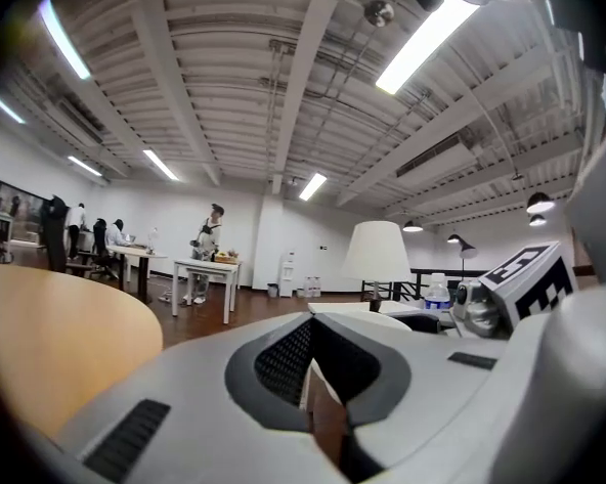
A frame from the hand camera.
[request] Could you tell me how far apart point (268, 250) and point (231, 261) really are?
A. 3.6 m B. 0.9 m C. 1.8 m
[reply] B
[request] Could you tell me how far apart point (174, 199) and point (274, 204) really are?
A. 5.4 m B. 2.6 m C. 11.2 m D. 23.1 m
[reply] B
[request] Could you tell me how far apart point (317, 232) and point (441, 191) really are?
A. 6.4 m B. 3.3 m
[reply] B
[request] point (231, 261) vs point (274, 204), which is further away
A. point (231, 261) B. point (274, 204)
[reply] B
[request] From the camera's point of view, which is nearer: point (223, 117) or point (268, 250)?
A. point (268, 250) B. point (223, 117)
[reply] B
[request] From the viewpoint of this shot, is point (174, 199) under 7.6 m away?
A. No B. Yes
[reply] B
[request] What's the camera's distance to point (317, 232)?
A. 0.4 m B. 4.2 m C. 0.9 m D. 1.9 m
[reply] B
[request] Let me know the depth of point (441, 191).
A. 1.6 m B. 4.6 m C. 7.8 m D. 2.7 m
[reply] D
